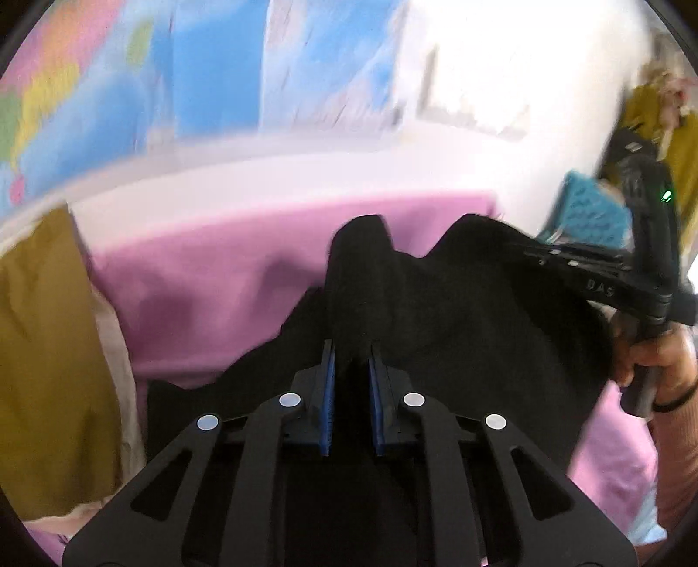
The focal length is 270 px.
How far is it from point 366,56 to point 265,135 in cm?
12.3

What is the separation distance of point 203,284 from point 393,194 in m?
0.242

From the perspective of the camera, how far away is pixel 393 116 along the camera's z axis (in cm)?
24.6

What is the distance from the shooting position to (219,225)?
9.36 inches

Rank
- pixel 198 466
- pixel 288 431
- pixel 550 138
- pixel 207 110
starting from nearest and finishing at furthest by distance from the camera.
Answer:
pixel 198 466 < pixel 288 431 < pixel 207 110 < pixel 550 138

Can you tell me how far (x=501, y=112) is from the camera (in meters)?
0.292

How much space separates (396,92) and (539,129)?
0.348 m

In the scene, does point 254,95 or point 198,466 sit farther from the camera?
point 254,95

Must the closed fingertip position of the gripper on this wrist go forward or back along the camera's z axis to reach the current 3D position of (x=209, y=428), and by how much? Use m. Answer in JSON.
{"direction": "back", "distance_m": 0.070}

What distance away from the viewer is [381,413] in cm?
7.3

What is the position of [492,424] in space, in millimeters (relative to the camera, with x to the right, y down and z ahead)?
(40, 39, 60)

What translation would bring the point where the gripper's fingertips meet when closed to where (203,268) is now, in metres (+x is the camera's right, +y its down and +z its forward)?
(-0.143, -0.049, 0.108)

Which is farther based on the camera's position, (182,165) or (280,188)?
(280,188)

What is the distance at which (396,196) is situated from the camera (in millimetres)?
324

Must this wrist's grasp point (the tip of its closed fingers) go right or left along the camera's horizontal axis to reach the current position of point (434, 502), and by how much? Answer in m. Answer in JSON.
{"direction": "right", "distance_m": 0.017}

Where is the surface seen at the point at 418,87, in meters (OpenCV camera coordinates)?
(0.075, -0.211, 0.230)

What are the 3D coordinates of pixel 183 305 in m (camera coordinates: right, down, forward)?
(-0.167, 0.022, 0.238)

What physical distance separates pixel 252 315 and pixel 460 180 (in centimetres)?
33.5

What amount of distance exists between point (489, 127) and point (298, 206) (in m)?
0.297

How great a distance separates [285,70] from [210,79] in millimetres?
63

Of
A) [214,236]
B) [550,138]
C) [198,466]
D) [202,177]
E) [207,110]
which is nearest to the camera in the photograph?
[198,466]

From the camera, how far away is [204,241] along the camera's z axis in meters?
0.232

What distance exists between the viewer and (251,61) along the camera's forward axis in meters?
0.151

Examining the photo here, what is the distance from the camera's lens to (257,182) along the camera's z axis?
234mm

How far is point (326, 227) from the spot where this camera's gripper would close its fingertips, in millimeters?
184

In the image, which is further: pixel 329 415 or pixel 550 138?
pixel 550 138

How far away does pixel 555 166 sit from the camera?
1.510ft
